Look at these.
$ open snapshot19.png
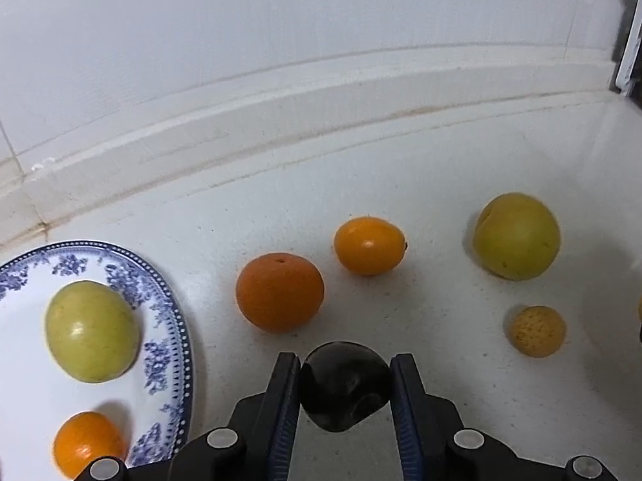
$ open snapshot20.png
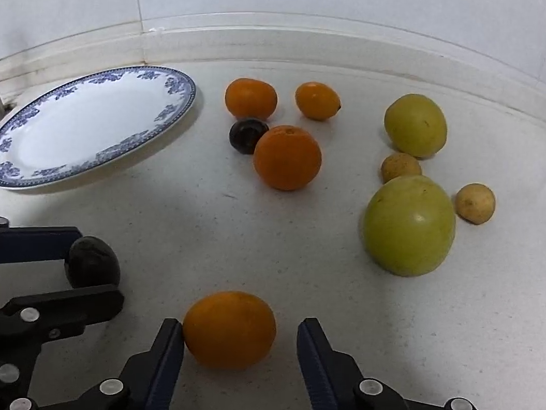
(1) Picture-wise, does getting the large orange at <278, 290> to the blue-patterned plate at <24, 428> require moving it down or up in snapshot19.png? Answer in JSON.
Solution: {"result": "down"}
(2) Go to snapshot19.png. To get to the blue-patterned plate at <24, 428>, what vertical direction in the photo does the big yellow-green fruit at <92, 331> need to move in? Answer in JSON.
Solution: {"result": "down"}
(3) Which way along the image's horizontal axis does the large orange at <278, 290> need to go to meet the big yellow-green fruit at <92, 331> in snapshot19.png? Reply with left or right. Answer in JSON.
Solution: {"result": "left"}
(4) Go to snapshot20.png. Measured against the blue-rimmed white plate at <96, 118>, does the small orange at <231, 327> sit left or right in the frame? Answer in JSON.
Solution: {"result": "right"}
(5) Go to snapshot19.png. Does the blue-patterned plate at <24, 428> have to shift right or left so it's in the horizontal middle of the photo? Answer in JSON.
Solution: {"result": "right"}
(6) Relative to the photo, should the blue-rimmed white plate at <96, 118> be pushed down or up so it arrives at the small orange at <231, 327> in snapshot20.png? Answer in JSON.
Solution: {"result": "down"}
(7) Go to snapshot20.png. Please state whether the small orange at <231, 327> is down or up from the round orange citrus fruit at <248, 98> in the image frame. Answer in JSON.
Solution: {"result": "down"}
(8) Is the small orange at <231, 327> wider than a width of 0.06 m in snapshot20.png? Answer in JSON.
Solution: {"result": false}
